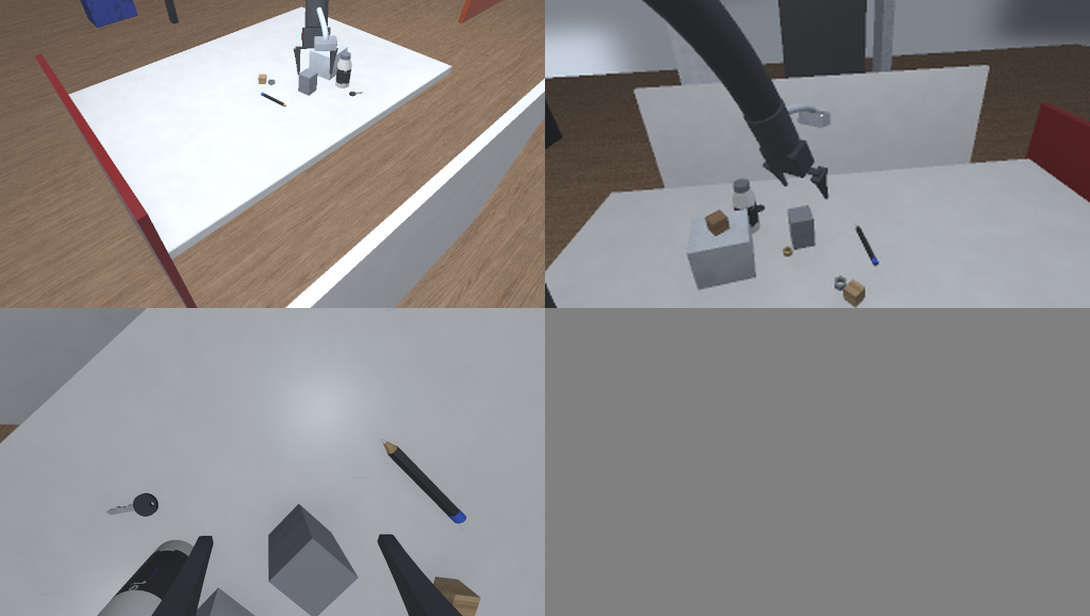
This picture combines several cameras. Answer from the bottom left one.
So how far away from us is the pencil at (424,482) in this picture? Answer: 191 mm
left/right distance from the fingertips to the block at (307,562) Answer: Right 10 mm
quick check: the key at (138,505) left or right of the tool tip Answer: Left
what's the forward distance to the key at (138,505) from the fingertips along the tool axis Answer: 66 mm
Say whether the arm needs to shift left or right to align with the bottle at (149,581). Answer: Left
how far ahead along the gripper direction is the bottle at (149,581) Answer: 6 mm
